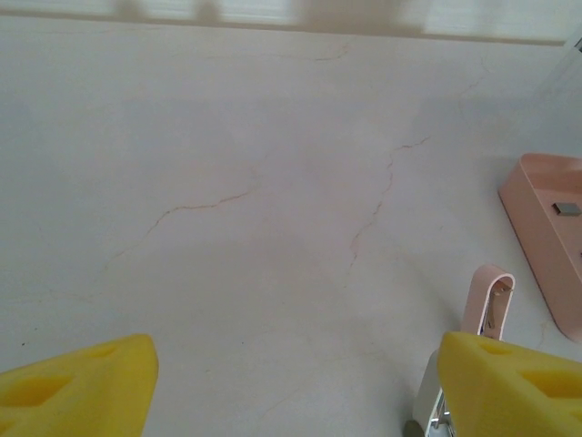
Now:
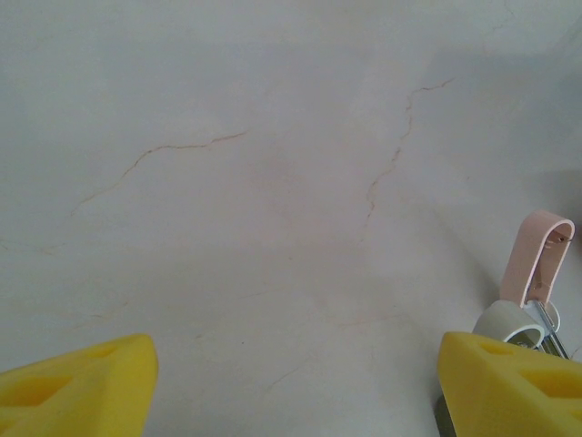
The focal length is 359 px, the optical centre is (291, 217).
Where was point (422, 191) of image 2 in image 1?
[399, 241]
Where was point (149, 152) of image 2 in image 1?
[167, 213]
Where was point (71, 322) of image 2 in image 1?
hidden
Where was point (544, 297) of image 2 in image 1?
[497, 336]
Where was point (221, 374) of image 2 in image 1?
[225, 402]
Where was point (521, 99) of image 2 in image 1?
[493, 152]
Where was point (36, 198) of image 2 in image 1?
[77, 255]
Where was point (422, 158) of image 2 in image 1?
[400, 211]
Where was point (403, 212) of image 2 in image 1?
[382, 260]
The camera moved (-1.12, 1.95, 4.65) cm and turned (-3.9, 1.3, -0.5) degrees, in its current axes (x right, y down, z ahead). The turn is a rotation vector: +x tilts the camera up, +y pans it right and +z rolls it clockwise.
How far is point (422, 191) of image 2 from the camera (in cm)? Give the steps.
Match in image 1: (399, 241)
Lens distortion: small
Without the rotation = (399, 241) rotated by (3.9, -1.3, 0.5) degrees = (390, 217)
Shift in x = 390 - 422 = -32 px
Pixels from centre = 390 - 291 = 99 px
Depth = (focal length × move right - pixels from centre × move ahead) / shift = (359 × (-1.12) - 99 × 4.65) / (-32) = (-402.08 - 460.35) / (-32) = -862.43 / (-32) = 27.0 cm
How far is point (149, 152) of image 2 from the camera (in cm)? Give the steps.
Match in image 1: (167, 213)
Lens distortion: small
Without the rotation = (167, 213) rotated by (3.9, -1.3, 0.5) degrees = (158, 187)
Shift in y = 187 - 152 = 35 px
Pixels from centre = 187 - 217 = -30 px
Depth = (focal length × move down - pixels from centre × move ahead) / shift = (359 × 1.95 - (-30) × 4.65) / 35 = (700.05 - (-139.5)) / 35 = 839.55 / 35 = 24.0 cm
